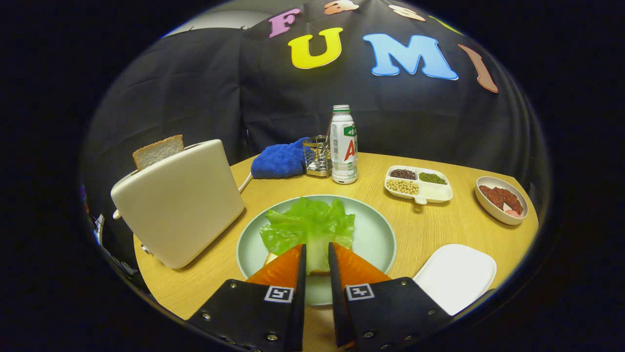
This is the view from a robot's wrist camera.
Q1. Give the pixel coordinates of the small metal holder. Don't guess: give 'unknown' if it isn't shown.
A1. (317, 156)

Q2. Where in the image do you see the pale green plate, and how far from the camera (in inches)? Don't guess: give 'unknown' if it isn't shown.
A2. (378, 234), 8.1 in

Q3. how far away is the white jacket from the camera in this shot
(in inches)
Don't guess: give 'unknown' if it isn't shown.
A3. unknown

